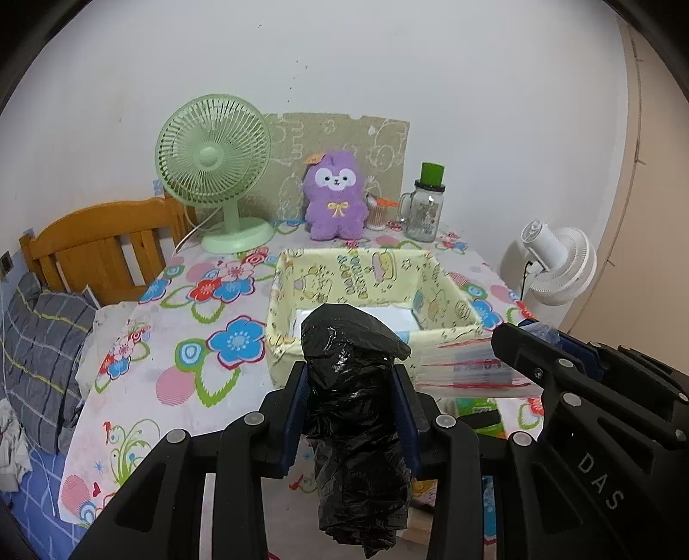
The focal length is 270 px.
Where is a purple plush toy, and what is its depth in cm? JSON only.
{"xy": [333, 183], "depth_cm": 53.7}
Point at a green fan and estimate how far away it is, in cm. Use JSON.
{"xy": [214, 146], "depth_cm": 34.0}
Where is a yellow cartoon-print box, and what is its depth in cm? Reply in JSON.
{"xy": [360, 277], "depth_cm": 34.0}
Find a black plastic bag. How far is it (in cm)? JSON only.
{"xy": [350, 350], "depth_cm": 10.7}
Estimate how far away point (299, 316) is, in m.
0.351
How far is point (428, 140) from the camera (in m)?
0.580
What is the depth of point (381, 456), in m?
0.095
